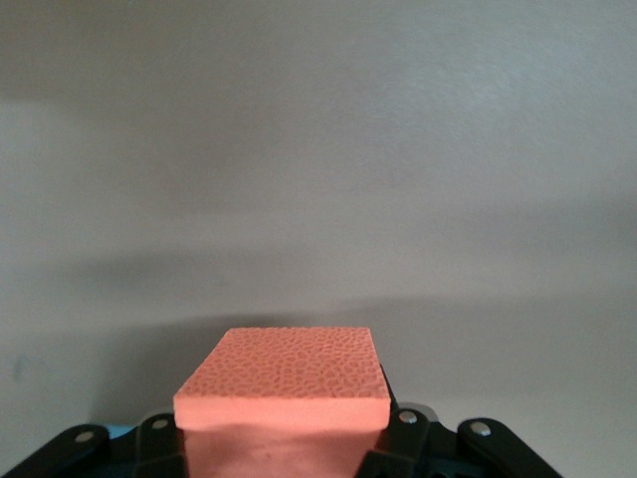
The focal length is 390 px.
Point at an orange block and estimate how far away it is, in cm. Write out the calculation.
Location: (284, 402)
Endpoints: (174, 402), (389, 402)
Apparent size = 389 − 174 = 215 px
Physical size ≈ 5.9 cm
Distance = focal length × physical size / apparent size = 390 × 5.9 / 215 = 10.7 cm
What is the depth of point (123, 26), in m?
0.22
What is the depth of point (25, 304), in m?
0.25
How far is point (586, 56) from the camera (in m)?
0.22
